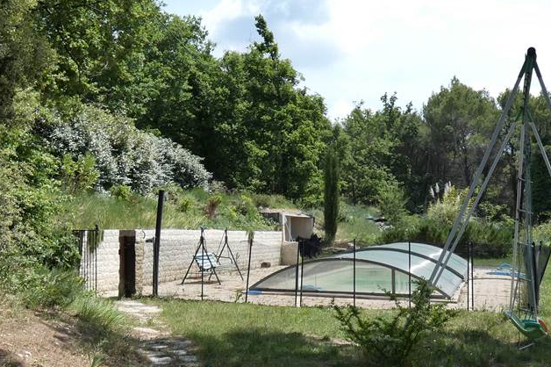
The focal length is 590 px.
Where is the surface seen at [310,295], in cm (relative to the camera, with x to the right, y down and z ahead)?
(66, 214, 1128)

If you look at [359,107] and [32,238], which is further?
[359,107]

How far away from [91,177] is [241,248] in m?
5.30

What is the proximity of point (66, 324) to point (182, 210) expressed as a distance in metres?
9.90

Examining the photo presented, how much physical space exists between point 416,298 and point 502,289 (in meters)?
8.57

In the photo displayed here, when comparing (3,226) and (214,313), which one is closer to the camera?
(3,226)

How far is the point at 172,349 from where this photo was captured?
6292 millimetres

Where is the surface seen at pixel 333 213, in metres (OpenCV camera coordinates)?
(2.41, 1.26, 24.40)

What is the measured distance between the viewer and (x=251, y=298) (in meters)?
11.2

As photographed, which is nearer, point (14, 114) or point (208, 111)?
point (14, 114)

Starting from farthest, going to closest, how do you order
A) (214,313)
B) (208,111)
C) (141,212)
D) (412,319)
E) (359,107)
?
(359,107) > (208,111) > (141,212) > (214,313) > (412,319)

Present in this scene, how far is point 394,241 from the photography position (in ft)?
72.6

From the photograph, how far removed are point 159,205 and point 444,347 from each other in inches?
228

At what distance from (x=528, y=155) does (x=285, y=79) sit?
2148 centimetres

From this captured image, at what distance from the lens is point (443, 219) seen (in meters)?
24.9

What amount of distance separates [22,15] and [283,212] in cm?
1719

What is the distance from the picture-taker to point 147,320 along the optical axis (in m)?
7.95

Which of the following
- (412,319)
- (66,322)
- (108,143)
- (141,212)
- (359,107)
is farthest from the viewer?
(359,107)

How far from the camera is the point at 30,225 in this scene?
23.2 ft

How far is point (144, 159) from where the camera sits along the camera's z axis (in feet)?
55.2

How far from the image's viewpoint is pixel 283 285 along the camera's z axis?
11.6 meters

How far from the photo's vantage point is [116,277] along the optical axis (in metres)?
11.0

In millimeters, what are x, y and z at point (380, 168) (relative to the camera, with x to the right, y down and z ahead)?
(7469, -1071, 42108)
